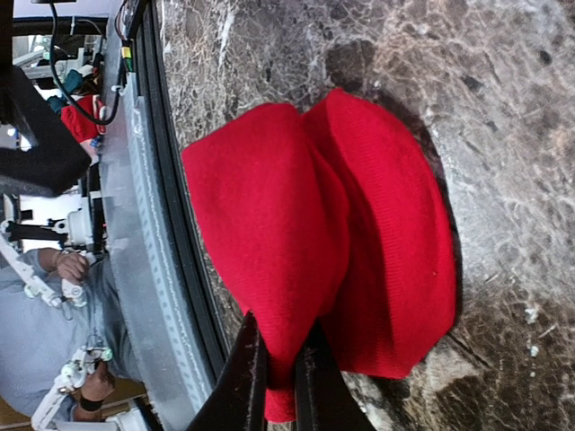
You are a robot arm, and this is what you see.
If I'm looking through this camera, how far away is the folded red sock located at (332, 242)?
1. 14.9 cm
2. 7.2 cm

2

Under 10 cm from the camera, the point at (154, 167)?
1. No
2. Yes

1

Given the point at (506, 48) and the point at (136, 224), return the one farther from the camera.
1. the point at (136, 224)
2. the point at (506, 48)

1

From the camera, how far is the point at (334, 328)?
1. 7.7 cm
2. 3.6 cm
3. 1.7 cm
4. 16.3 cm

1

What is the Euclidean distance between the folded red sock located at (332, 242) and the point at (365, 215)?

1.0 cm.

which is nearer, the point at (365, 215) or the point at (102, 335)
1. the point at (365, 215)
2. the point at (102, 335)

1

